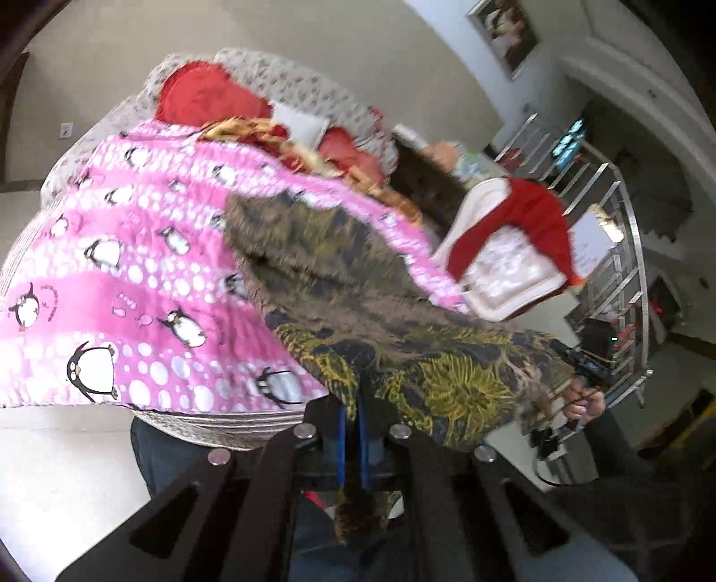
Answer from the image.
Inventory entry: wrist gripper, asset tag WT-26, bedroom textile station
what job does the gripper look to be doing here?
Handling or folding a cloth garment
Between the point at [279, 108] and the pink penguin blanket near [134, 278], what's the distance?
99.6 centimetres
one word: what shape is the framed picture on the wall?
Rectangular
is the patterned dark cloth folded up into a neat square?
No, it's spread out
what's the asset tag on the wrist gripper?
WT-26
